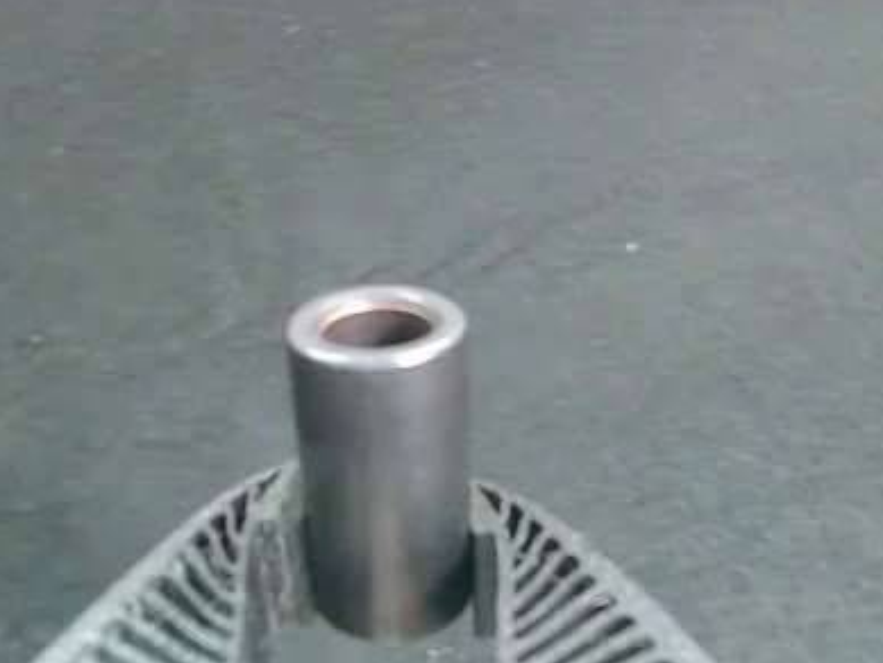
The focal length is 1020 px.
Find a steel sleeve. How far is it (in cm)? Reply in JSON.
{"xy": [377, 443], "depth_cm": 11.0}
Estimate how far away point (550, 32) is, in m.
0.277
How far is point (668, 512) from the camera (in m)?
0.203
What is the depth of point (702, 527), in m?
0.202
